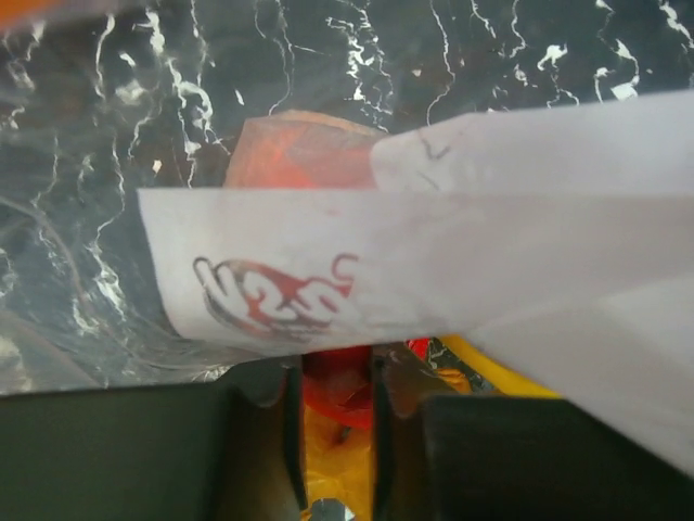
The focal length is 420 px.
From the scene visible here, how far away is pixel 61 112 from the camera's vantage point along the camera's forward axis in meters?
0.234

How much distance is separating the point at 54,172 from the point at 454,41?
237 millimetres

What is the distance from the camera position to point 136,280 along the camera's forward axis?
21.7cm

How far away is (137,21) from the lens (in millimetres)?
246

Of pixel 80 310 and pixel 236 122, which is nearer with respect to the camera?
pixel 80 310

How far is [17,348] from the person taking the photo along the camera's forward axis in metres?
0.209

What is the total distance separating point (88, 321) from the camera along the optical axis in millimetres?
212

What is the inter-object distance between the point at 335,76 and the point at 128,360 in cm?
18.9

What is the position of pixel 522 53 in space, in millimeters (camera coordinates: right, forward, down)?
(102, 246, -124)

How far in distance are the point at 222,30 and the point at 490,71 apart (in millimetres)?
158

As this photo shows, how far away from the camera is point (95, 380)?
0.679ft

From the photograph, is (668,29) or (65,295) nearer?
(65,295)

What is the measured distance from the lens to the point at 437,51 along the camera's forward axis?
0.245 meters

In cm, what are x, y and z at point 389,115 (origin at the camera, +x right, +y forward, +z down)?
(2.3, 23.7, -8.4)

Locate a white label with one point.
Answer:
[433, 262]

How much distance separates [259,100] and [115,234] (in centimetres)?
10.7

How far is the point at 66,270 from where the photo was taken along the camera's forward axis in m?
0.217
